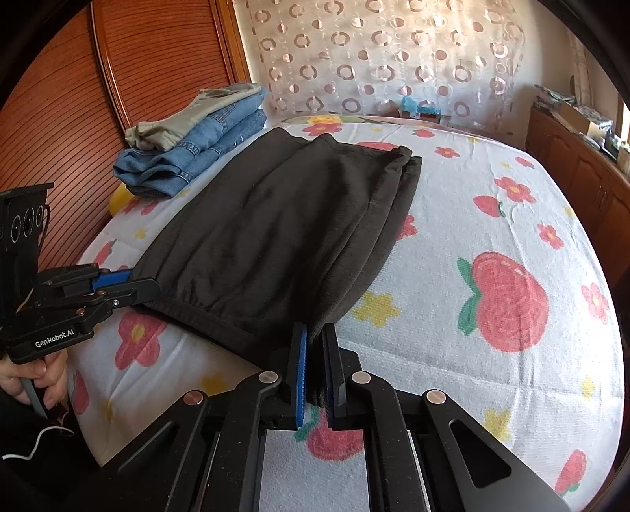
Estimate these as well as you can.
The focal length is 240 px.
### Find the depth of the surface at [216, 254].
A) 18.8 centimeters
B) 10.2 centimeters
A)

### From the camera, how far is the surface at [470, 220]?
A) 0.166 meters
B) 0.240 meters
A)

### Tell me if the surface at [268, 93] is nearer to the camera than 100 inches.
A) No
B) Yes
B)

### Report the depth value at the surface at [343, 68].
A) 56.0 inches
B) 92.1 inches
A)

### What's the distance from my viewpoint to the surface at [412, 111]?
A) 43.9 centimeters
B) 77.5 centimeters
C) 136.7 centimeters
C)

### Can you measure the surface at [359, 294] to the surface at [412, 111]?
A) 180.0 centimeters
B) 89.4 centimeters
A)

